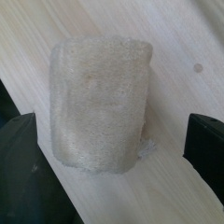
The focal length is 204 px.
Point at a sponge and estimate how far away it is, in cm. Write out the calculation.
Pixel: (99, 104)
Opposite edges: (90, 171), (103, 37)
Span in pixels = sqrt((103 - 90)**2 + (171 - 37)**2) = 135 px
Real span ~ 7.6 cm
Distance from the camera = focal length * real span / span in pixels = 204 * 7.6 / 135 = 11.5 cm
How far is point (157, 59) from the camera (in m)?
0.153
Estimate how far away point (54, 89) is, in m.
0.122
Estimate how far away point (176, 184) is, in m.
0.157
